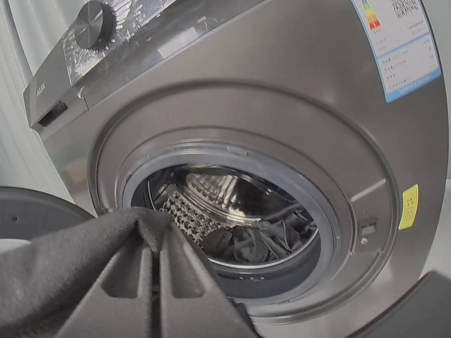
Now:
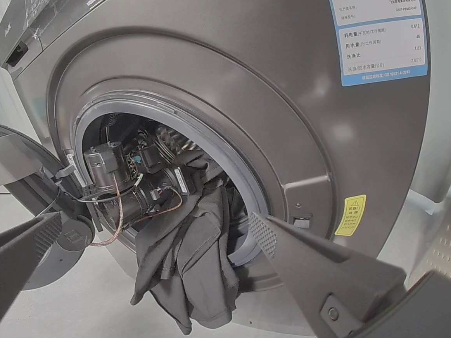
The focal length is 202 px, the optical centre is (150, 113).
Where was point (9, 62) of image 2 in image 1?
[41, 122]
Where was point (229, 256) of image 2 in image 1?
[299, 285]
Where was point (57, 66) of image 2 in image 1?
[106, 124]
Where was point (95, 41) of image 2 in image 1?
[154, 96]
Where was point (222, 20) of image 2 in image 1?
[288, 66]
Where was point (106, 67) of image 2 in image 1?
[165, 121]
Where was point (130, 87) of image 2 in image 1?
[193, 137]
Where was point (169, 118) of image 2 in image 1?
[239, 161]
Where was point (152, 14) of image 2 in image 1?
[221, 67]
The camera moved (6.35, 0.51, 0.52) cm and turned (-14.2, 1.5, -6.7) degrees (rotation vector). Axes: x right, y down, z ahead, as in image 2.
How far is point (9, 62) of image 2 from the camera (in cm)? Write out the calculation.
Match in image 1: (41, 122)
Lens distortion: too large to triangulate
Depth by eye ≈ 34.9 cm
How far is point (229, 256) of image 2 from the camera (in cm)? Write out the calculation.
Match in image 1: (299, 285)
Lens distortion: too large to triangulate
Depth by eye ≈ 24.4 cm
